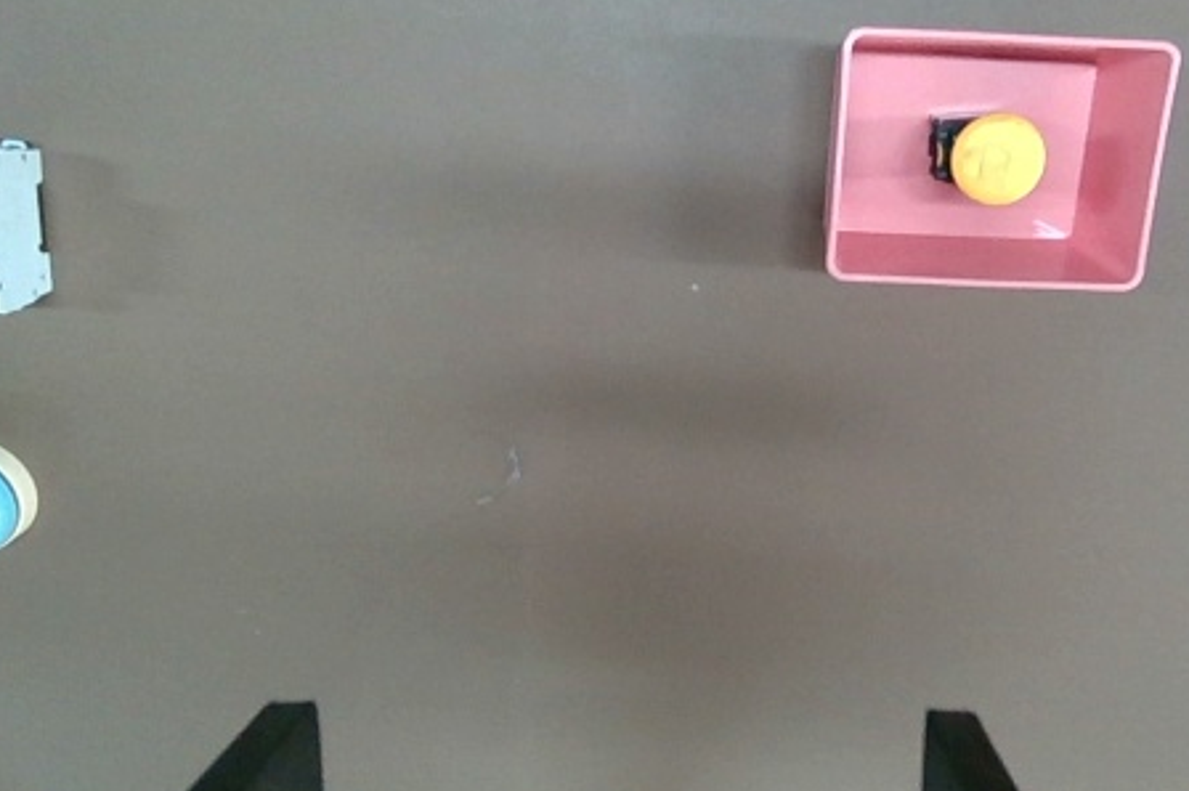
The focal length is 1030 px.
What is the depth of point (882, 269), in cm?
46.8
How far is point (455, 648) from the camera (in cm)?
59.1
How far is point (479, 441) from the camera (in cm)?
55.2
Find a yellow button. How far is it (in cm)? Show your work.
Location: (996, 157)
Edge pixels: (988, 112), (988, 205)
Span in the image = 205 - 112 = 93 px
Real span: about 3.9 cm
Distance from the camera = focal length * real span / span in the image = 1030 * 3.9 / 93 = 43.2 cm
